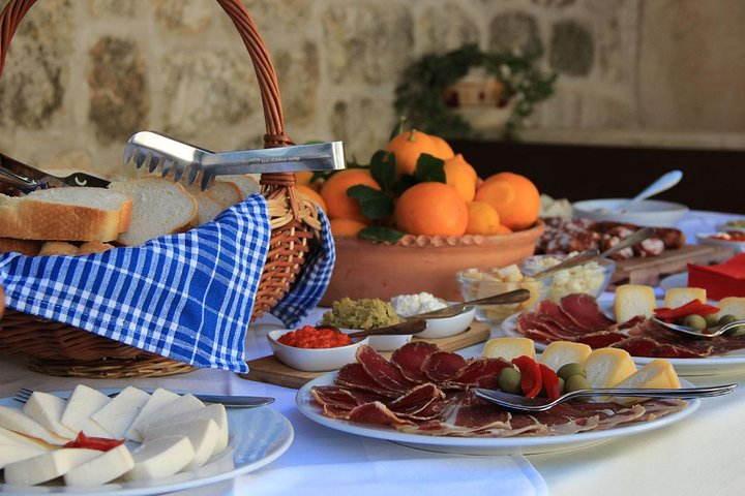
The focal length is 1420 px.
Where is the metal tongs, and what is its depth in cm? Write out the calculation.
Location: (226, 162)
Edges: (124, 156), (344, 160)
Size in the image = sqrt((344 - 124)^2 + (160 - 156)^2) = 220 px
True size: about 20.6 cm
Distance = focal length * true size / size in the image = 1420 * 20.6 / 220 = 133.0 cm
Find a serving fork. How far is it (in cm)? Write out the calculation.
Location: (199, 396)
Edges: (15, 396), (273, 402)
Size in the image = sqrt((273 - 15)^2 + (402 - 396)^2) = 258 px
True size: about 20.1 cm
Distance = focal length * true size / size in the image = 1420 * 20.1 / 258 = 110.6 cm
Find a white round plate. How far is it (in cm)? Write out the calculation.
Location: (478, 443)
Edges: (301, 412), (692, 412)
Size in the image = 692 - 301 = 391 px
True size: about 29.1 cm
Distance = focal length * true size / size in the image = 1420 * 29.1 / 391 = 105.7 cm
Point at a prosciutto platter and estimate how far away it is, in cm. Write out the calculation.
Location: (450, 401)
Edges: (304, 389), (680, 410)
Size in the image = sqrt((680 - 304)^2 + (410 - 389)^2) = 377 px
True size: about 29.2 cm
Distance = focal length * true size / size in the image = 1420 * 29.2 / 377 = 110.0 cm
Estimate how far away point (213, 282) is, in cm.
122.3
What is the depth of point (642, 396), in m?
1.10
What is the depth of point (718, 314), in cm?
138.4
